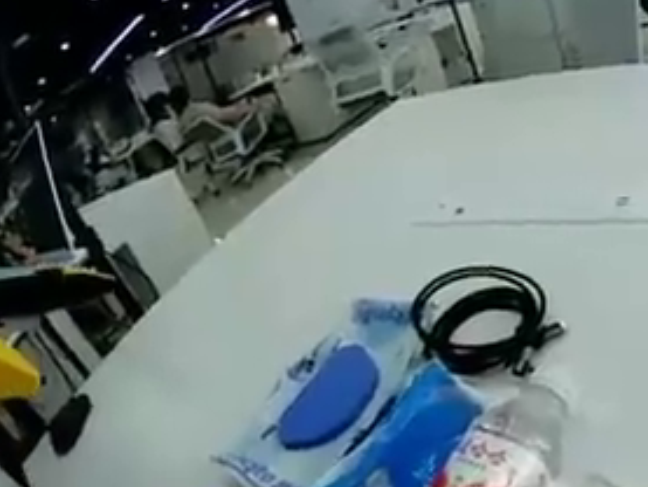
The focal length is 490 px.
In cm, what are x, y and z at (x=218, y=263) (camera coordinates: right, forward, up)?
(-18.7, 85.8, -3.1)

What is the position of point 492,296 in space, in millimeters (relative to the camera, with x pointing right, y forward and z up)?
(149, 419, -47)

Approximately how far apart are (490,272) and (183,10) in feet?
20.58

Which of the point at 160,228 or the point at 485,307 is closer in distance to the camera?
the point at 485,307

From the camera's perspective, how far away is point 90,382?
2.419 feet

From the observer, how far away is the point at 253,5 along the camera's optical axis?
5548 mm

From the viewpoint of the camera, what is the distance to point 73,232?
3.202ft

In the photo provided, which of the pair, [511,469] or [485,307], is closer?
[511,469]

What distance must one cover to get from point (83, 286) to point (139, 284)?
6.345 ft

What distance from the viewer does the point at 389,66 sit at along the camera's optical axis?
310.8 centimetres

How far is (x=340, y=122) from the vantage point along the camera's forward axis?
14.207 feet

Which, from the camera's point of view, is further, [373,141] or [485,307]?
[373,141]

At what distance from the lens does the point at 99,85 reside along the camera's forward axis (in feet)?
18.25

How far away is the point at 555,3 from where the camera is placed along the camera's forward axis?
998 millimetres

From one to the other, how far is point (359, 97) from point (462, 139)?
2512 millimetres

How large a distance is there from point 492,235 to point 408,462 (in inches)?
12.13

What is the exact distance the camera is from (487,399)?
13.28 inches

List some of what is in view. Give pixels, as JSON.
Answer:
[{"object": "cable", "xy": [480, 321]}]
